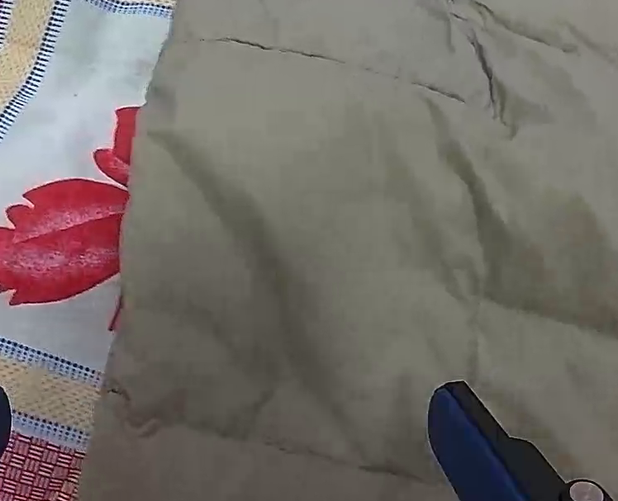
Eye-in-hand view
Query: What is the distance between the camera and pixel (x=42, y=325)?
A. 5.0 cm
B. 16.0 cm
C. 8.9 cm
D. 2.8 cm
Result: B
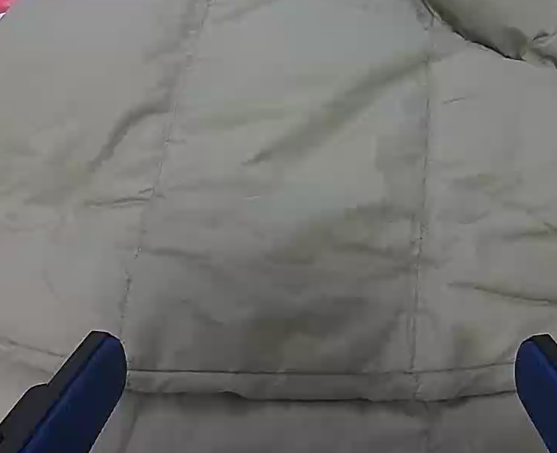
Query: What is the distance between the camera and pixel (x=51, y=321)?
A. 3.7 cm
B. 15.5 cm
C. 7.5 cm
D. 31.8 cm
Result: B
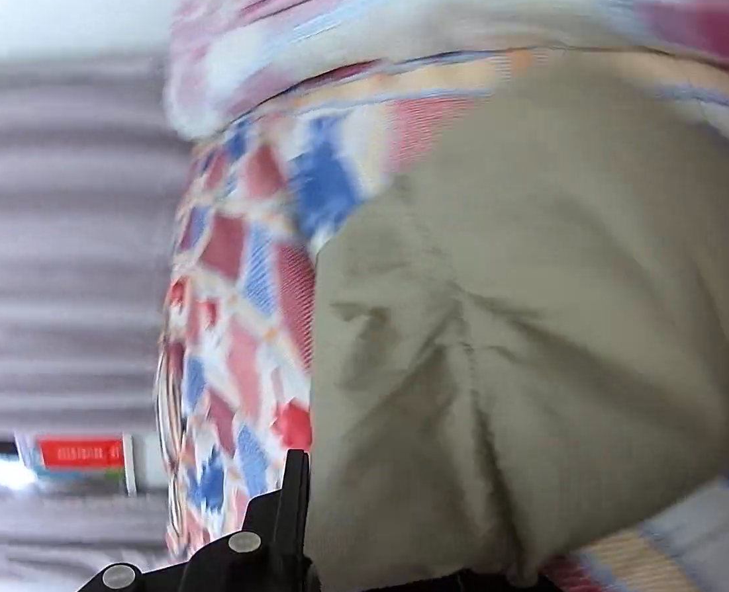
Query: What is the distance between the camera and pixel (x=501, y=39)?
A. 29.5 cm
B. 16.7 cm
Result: B
